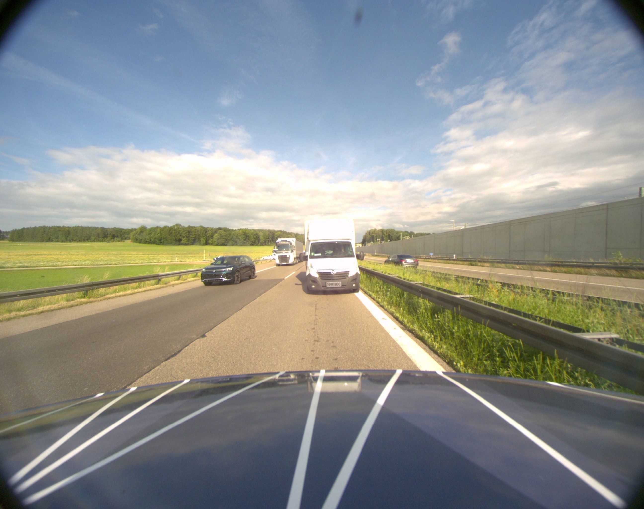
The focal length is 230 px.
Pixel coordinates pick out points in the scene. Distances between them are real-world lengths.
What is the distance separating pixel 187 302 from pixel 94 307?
3.19 meters

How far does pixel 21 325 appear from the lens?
6.26 m

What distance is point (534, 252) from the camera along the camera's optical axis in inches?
1049

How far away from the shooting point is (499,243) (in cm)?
3187

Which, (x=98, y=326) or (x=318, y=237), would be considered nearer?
(x=98, y=326)

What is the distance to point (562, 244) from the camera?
2350 centimetres

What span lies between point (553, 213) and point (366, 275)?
26959 mm

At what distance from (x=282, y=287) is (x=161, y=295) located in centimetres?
548

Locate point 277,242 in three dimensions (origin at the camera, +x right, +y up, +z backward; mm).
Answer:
(-6214, 1951, -30813)

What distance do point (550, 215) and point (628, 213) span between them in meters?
6.42

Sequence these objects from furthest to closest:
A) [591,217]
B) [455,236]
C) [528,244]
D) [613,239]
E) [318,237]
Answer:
1. [455,236]
2. [528,244]
3. [591,217]
4. [613,239]
5. [318,237]

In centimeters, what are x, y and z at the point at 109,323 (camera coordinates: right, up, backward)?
(-578, -179, -612)

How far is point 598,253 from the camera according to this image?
20450 millimetres

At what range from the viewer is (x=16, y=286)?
976 inches

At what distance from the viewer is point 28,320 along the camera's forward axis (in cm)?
667

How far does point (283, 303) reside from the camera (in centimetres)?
779

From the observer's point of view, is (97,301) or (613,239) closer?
(97,301)

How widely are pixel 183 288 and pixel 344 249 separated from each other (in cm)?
924

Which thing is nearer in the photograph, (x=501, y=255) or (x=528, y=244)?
(x=528, y=244)

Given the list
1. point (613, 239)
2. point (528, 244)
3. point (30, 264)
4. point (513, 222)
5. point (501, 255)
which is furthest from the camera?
point (30, 264)

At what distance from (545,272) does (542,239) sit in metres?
10.2

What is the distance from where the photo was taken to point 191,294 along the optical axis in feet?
34.3

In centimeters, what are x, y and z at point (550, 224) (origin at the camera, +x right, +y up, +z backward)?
(2484, 360, -2470)
